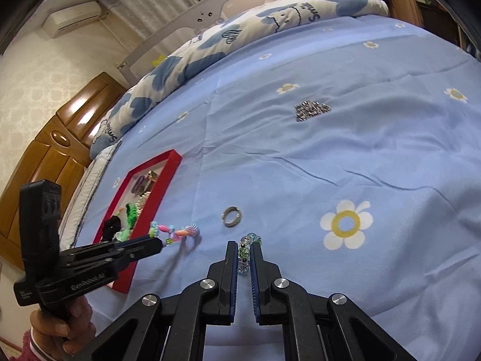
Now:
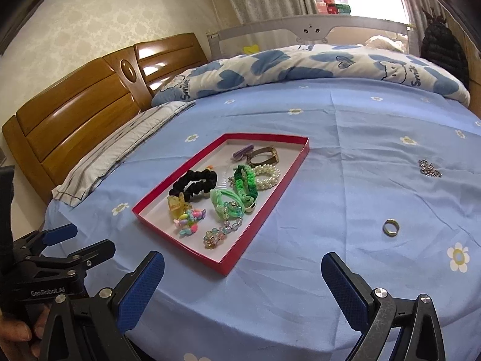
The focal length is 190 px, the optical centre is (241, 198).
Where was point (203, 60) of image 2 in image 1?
[122, 92]
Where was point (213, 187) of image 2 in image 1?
[119, 228]
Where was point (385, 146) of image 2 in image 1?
[253, 112]
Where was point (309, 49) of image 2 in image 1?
[199, 39]
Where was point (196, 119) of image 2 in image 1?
[120, 161]
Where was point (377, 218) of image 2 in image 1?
[218, 210]
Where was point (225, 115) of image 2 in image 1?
[136, 148]
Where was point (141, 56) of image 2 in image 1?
[67, 119]
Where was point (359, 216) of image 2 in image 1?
[203, 215]
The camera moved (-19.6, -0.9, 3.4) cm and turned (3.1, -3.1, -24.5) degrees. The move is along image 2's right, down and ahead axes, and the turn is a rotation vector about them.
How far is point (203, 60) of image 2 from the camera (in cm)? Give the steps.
Match in image 1: (122, 92)
Lens distortion: too large to triangulate
Depth by eye: about 143.2 cm
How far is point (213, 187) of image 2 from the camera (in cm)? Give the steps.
Match in image 1: (119, 228)
Lens distortion: too large to triangulate
Depth by eye: about 30.9 cm
